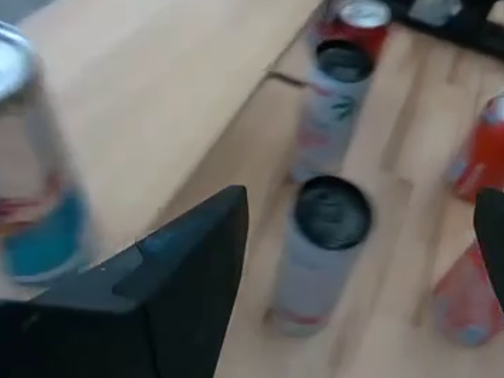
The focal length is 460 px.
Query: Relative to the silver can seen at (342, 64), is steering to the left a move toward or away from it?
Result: away from
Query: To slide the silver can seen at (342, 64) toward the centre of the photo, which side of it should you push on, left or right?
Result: right
